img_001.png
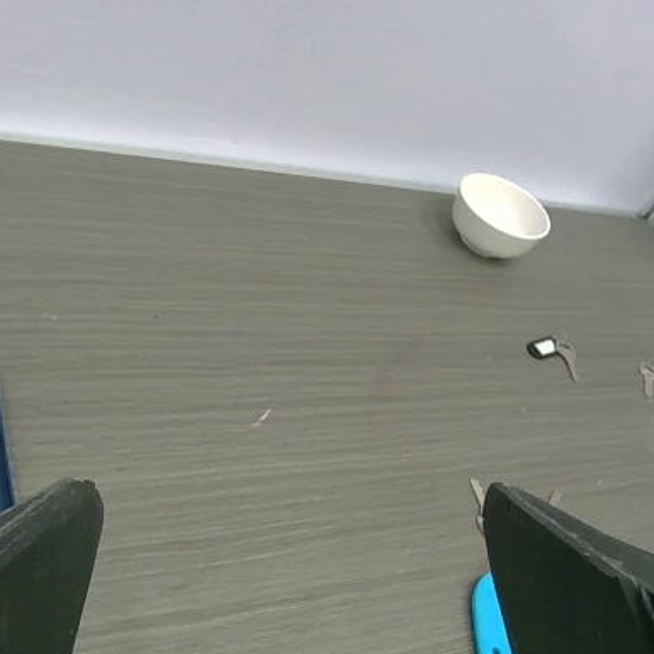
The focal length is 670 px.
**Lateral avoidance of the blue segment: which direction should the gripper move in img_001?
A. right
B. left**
B

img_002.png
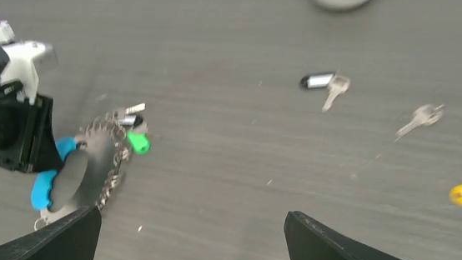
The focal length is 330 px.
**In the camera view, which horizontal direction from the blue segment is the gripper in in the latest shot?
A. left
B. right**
B

